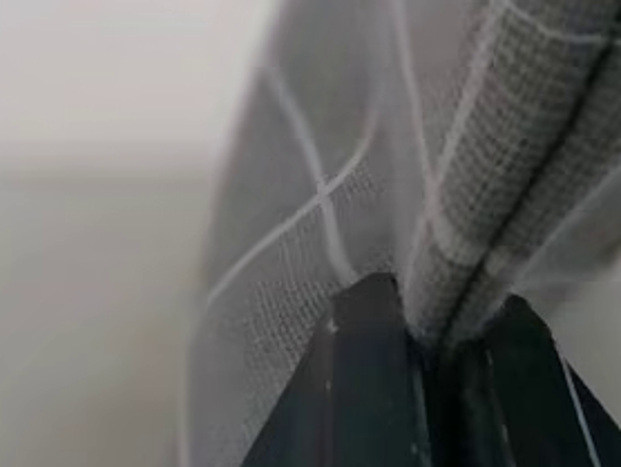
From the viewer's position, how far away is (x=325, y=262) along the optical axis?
0.112 metres

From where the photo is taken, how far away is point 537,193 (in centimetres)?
6.5

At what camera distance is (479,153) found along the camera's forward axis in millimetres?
65

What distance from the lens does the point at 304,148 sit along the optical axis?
126 millimetres

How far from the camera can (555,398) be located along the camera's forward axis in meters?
0.065

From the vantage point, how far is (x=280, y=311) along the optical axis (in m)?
0.119

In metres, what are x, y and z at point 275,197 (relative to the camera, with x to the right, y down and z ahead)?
(-0.005, -0.005, 0.132)

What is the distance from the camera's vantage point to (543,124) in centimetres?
6.1

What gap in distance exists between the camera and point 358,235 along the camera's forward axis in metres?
0.106

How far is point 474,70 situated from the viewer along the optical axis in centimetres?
6.3
